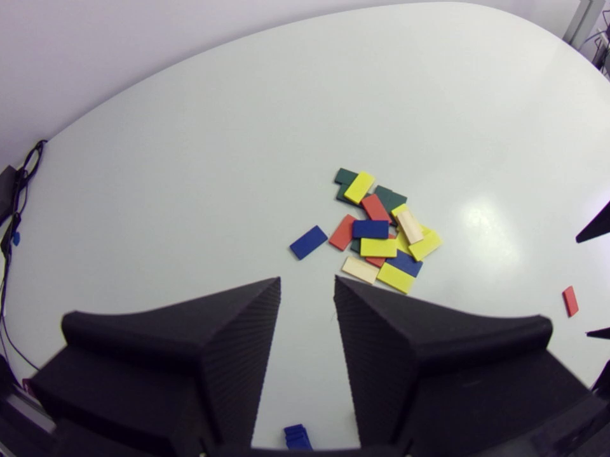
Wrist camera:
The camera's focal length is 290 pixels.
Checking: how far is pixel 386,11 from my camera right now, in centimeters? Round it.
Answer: 50cm
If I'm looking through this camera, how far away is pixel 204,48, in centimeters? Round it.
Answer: 51cm
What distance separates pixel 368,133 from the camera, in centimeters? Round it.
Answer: 39cm
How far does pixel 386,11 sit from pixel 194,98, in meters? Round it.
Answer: 0.46m
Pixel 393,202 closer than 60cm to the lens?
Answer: yep
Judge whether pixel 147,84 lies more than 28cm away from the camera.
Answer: yep
